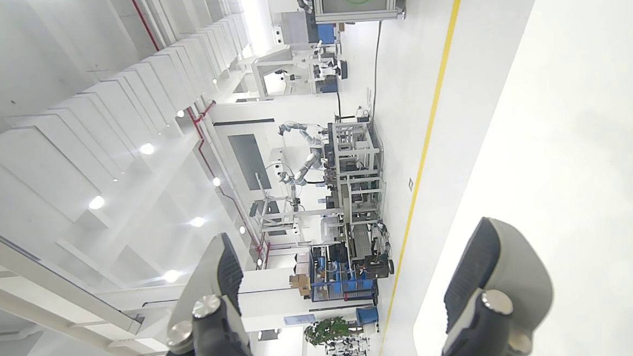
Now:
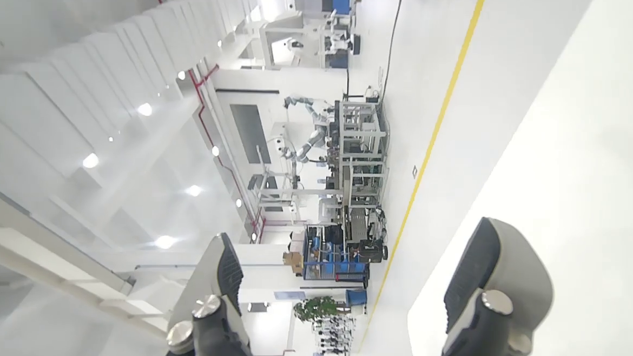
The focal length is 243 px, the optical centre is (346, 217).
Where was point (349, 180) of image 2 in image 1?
[348, 198]
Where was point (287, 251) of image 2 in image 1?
[293, 274]
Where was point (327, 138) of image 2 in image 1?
[323, 160]
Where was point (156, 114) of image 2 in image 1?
[158, 152]
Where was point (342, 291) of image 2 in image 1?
[352, 310]
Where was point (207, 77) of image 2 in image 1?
[205, 113]
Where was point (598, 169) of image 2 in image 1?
[550, 176]
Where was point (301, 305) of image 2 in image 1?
[312, 328]
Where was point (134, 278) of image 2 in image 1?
[142, 315]
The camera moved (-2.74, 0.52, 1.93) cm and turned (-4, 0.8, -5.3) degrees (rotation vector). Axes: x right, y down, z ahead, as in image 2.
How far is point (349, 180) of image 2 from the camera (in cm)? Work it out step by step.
In image 1: (348, 198)
Lens distortion: small
Without the rotation = (348, 198) rotated by (4, -0.8, 5.3) degrees = (347, 181)
Parallax in x = 347 - 349 = -2 px, too small to triangulate
Estimated depth ≈ 438.4 cm
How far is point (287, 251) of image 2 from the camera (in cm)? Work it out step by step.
In image 1: (293, 274)
Lens distortion: small
Without the rotation = (293, 274) rotated by (4, -0.8, 5.3) degrees = (286, 251)
Parallax in x = 286 - 287 = -1 px, too small to triangulate
Estimated depth ≈ 613.8 cm
